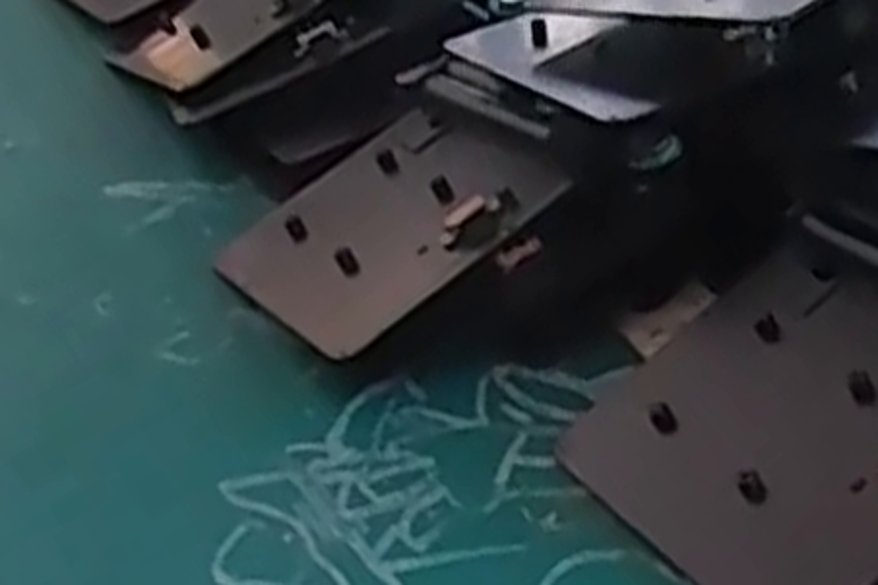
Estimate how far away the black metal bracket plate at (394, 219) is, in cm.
52.4
